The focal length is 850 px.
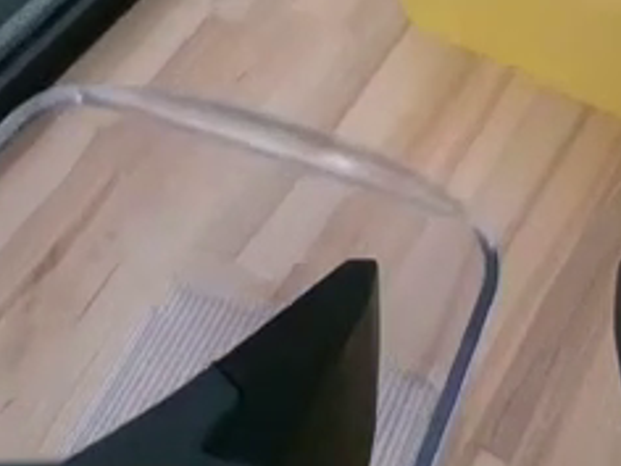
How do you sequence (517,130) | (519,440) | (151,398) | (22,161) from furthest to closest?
(22,161), (517,130), (151,398), (519,440)

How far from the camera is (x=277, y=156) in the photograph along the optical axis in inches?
14.69

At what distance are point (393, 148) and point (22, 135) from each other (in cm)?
16.8

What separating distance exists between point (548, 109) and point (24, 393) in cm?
23.8

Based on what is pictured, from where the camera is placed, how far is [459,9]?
0.362 m

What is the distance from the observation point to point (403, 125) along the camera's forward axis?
370 millimetres

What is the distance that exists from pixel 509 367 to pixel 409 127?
0.380ft

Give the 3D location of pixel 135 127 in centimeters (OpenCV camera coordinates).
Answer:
(-7.7, -4.8, 39.3)

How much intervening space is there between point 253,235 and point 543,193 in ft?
0.392

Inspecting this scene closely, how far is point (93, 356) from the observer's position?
340mm

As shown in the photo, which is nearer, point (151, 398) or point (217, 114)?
point (151, 398)

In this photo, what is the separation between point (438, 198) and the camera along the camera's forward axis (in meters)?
0.349

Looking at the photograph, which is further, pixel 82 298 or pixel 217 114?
pixel 217 114

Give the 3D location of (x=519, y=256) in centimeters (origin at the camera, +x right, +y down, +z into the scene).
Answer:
(8.2, 0.9, 32.9)

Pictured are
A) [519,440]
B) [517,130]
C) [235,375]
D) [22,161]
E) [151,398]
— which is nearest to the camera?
[235,375]

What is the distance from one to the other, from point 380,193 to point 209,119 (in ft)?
0.290

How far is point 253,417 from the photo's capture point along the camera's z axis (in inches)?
2.70

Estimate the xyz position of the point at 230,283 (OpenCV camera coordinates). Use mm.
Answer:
(-30, 19, 346)

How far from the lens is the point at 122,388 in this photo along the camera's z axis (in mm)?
332

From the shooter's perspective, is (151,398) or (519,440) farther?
(151,398)

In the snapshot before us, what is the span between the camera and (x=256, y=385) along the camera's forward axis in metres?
0.074

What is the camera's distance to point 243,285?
344mm

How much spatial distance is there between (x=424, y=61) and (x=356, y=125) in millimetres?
46
